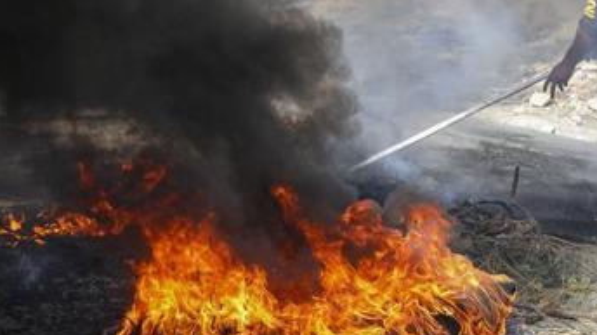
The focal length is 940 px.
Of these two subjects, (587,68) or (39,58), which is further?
(587,68)

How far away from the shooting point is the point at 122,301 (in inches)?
188

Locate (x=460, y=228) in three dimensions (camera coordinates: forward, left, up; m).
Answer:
(5.66, -0.97, -0.36)

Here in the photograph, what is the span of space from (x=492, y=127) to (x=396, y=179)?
3.74 meters

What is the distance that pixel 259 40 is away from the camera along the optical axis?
5.60m

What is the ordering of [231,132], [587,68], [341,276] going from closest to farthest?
1. [341,276]
2. [231,132]
3. [587,68]

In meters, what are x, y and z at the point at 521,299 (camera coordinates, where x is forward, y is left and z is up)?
(4.88, -1.15, -0.68)

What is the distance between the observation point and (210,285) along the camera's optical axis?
13.9ft

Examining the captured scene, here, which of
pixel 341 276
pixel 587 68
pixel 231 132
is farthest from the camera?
pixel 587 68

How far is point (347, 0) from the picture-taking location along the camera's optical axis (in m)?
14.8

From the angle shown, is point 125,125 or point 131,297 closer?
point 131,297

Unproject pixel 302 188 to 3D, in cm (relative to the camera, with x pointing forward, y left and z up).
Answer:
(495, -2, -11)

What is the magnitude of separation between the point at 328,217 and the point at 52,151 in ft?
8.40

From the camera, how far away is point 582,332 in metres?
4.49

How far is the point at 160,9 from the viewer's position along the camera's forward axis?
5546 mm

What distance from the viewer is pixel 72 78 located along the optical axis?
571 centimetres

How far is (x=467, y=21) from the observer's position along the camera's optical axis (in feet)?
47.6

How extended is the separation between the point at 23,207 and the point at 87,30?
124cm

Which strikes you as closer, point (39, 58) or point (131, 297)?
point (131, 297)

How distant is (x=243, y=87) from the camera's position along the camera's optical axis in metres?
5.43

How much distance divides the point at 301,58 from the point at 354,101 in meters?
0.69

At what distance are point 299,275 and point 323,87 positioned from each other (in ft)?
7.03

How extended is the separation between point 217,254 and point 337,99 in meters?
1.97
